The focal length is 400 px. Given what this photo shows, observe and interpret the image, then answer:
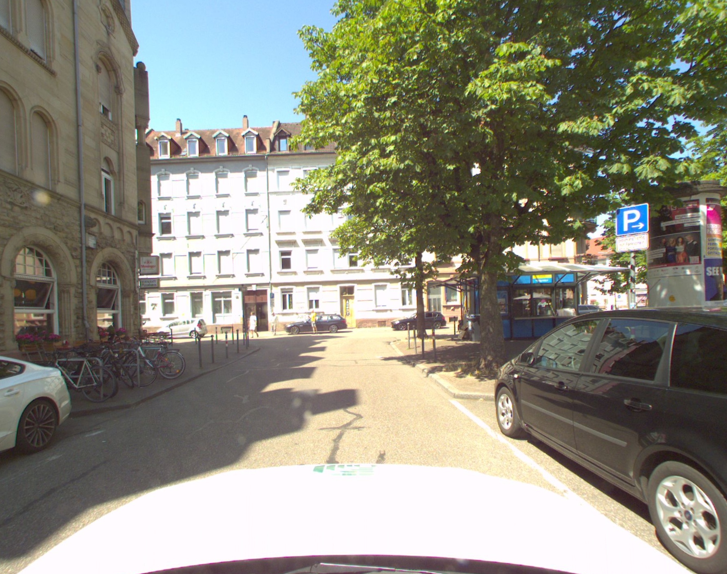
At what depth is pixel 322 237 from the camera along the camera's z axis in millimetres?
35506

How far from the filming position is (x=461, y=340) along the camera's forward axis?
16.9 metres

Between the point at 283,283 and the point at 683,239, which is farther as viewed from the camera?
the point at 283,283

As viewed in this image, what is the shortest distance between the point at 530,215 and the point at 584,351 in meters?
6.60

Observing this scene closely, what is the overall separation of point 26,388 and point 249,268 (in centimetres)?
3130

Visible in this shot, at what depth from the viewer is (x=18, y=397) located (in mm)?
4484

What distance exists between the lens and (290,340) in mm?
23258

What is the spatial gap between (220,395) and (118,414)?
6.25 feet

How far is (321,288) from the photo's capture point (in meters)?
35.2

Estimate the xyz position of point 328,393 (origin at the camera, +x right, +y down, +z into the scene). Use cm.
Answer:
(-70, 208, 767)

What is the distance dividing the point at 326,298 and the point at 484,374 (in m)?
27.2

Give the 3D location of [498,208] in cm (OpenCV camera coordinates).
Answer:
(231, -132, 708)

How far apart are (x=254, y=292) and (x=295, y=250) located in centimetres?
520

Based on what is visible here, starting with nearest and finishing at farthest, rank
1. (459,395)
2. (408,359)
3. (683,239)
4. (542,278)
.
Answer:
(459,395), (683,239), (408,359), (542,278)

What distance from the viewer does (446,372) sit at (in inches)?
362

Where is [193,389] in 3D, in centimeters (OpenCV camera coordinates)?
(-381, 228, 852)

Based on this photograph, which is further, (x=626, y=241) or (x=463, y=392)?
(x=463, y=392)

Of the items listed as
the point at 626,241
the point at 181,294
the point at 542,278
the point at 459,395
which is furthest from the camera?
the point at 181,294

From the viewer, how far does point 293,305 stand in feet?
115

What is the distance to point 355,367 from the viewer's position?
437 inches

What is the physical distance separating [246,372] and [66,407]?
5824 millimetres

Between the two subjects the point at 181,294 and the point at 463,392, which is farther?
the point at 181,294

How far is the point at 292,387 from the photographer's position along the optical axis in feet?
27.4
